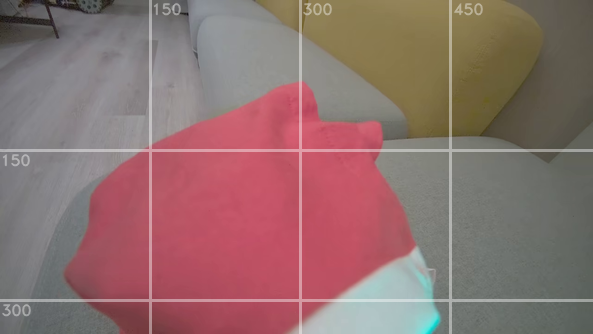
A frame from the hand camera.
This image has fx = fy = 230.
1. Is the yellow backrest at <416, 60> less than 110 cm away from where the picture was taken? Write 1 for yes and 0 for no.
1
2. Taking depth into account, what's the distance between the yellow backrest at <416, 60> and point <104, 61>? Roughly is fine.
Around 183 cm
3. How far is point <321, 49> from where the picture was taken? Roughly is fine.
Around 113 cm
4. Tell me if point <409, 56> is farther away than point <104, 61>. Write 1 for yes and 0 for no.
0
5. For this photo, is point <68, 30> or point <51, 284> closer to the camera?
Point <51, 284>
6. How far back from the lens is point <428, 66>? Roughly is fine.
Around 66 cm
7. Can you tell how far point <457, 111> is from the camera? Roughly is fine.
Around 70 cm
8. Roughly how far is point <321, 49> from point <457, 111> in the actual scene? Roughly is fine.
Around 70 cm
